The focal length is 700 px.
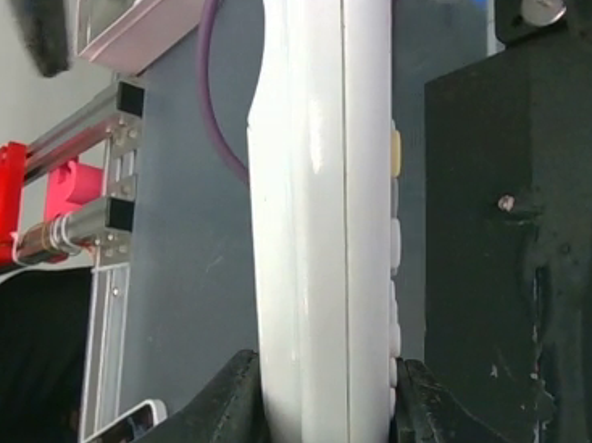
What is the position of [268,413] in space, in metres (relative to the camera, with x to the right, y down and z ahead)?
(-0.004, 0.031, 0.113)

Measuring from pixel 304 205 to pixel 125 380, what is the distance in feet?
1.992

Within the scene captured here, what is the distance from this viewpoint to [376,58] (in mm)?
96

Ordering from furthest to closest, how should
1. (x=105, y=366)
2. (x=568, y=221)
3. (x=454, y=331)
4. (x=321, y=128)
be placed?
1. (x=105, y=366)
2. (x=454, y=331)
3. (x=568, y=221)
4. (x=321, y=128)

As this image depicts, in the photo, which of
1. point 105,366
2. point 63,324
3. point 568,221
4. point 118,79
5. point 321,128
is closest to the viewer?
point 321,128

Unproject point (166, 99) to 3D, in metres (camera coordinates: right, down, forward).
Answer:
(-0.124, -0.118, 0.705)

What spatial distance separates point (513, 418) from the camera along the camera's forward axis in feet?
1.086

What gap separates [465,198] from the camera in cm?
38.6

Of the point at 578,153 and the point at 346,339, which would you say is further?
the point at 578,153

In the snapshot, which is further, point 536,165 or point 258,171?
point 536,165

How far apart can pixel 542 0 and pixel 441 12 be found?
0.080 metres

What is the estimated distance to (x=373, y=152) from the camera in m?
0.098

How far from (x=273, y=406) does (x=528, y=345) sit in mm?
255

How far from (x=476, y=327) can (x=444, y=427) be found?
274 mm

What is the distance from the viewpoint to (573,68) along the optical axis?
1.147 feet

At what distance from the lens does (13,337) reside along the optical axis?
1.091m

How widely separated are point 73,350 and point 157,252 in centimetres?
49.7

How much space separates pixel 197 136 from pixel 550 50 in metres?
0.353

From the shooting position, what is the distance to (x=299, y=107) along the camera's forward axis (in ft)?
0.317

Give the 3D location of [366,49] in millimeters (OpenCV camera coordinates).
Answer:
(10, -23, 95)

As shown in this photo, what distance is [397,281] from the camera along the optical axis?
41.3 centimetres

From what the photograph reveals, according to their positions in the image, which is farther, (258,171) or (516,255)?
(516,255)

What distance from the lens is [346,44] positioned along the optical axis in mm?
95
